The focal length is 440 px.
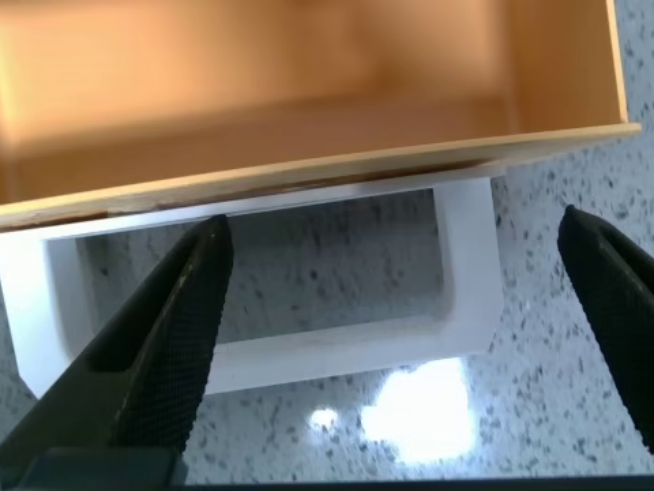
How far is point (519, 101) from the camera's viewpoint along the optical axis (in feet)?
0.468

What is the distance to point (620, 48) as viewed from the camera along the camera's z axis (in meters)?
0.161

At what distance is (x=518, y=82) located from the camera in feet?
0.465

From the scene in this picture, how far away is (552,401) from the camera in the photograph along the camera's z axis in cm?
17.0

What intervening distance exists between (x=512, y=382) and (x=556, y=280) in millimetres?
44

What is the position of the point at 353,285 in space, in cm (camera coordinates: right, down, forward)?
(1.1, 1.6, 17.1)

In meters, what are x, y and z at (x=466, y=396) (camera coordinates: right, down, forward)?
(0.056, 0.060, 0.171)

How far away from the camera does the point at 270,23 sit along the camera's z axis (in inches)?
5.82

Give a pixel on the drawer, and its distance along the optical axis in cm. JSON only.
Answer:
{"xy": [286, 82], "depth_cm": 14.6}

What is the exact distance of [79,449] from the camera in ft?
0.196

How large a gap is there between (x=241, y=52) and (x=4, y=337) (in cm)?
14.2

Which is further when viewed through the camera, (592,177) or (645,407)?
(592,177)

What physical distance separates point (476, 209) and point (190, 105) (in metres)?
0.096

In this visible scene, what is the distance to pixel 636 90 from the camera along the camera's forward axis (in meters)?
0.162

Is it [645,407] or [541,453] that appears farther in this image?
[541,453]

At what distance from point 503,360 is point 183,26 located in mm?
168

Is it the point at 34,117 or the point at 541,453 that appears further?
the point at 541,453

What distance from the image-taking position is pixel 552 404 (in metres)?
0.170
